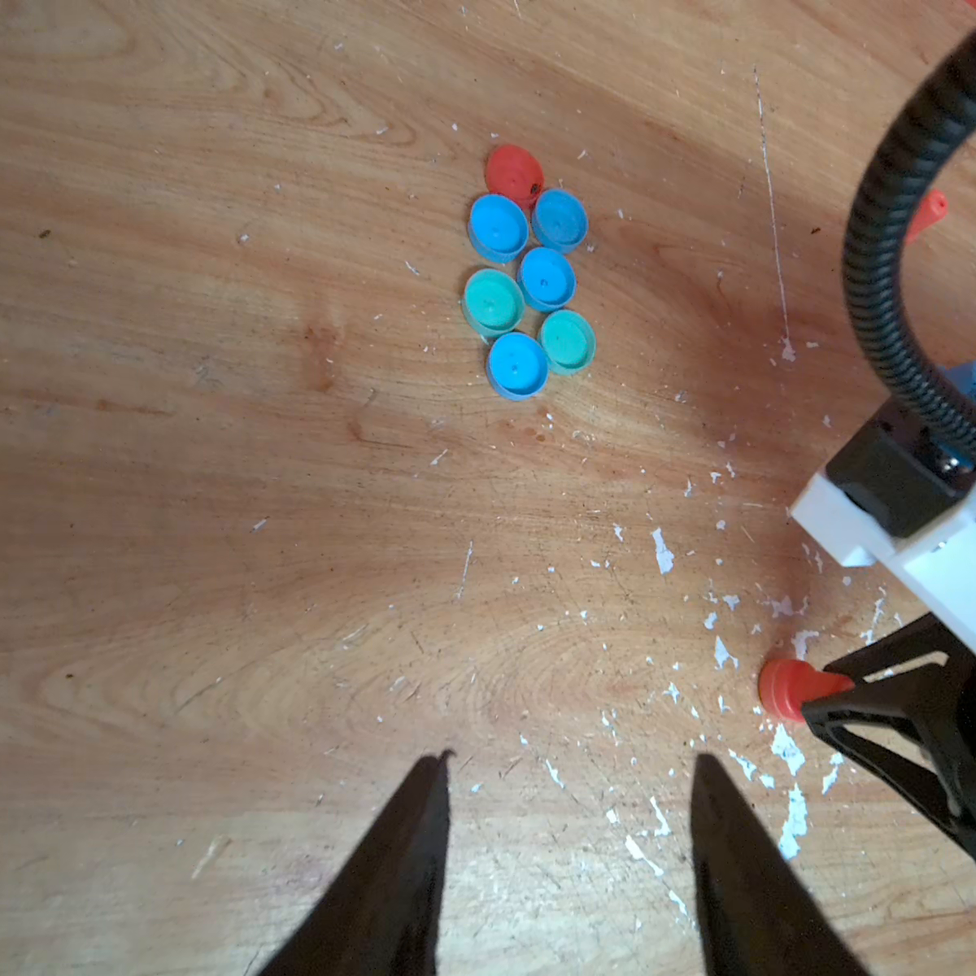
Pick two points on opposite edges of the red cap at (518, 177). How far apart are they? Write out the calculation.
Real span ≈ 2.8 cm
Endpoints: (487, 160), (542, 190)
Span in pixels = sqrt((542 - 487)^2 + (190 - 160)^2) = 63 px
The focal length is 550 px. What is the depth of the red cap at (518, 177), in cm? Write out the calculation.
Depth = focal length * real span / span in pixels = 550 * 2.8 / 63 = 24.4 cm
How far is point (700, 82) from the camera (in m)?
0.32
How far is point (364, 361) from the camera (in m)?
0.21
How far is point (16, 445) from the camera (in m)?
0.17
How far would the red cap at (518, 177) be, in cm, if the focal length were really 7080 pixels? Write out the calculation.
Depth = focal length * real span / span in pixels = 7080 * 2.8 / 63 = 314.7 cm
